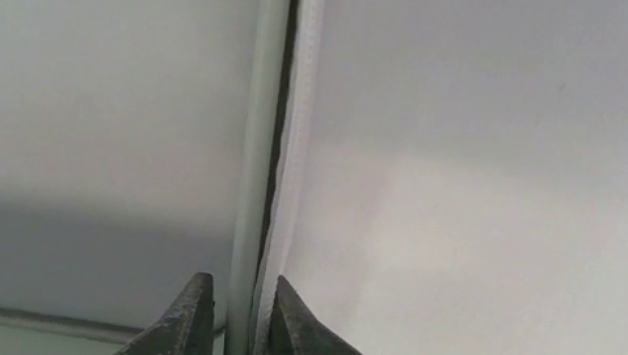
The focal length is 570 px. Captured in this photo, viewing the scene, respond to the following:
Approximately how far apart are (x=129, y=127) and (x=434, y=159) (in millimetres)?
101

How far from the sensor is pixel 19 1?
6.88 inches

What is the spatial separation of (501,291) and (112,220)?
5.40 inches

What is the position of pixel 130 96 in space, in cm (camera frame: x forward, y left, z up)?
(18.2, 6.1, 2.7)

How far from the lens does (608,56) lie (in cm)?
18.5

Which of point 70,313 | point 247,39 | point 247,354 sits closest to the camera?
point 247,354

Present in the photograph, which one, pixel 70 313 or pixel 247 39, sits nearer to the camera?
pixel 247 39

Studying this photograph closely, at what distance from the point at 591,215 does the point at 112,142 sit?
16.0 centimetres

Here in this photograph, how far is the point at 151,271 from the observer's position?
7.70 inches

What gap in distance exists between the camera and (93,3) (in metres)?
0.175

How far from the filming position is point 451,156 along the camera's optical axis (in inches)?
7.49

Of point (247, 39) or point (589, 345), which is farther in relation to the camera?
point (589, 345)

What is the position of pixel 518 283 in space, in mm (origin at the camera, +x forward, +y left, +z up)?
(199, -69, -36)

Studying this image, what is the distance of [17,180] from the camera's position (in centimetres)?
18.7

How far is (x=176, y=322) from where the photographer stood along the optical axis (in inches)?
3.97

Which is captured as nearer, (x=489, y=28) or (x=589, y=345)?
(x=489, y=28)

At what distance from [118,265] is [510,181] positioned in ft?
0.449

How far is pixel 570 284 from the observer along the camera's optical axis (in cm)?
19.9

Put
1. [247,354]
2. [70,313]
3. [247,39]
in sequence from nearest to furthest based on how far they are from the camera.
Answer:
[247,354] → [247,39] → [70,313]

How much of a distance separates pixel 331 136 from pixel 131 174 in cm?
6.9

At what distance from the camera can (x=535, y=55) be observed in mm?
184

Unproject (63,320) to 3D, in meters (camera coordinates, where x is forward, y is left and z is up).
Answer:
(0.199, 0.094, -0.053)

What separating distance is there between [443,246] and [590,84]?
0.219ft
